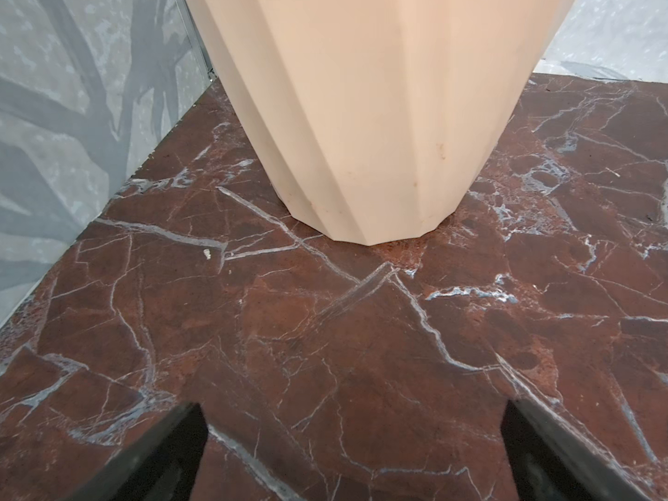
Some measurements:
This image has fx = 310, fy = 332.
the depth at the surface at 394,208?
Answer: The surface at 394,208 sits about 17.3 centimetres away.
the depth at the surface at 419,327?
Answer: The surface at 419,327 sits about 17.9 centimetres away.
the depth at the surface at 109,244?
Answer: The surface at 109,244 sits about 22.8 centimetres away.
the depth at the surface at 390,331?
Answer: The surface at 390,331 sits about 18.0 centimetres away.
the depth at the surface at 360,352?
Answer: The surface at 360,352 sits about 17.4 centimetres away.
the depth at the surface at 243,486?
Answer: The surface at 243,486 sits about 14.4 centimetres away.
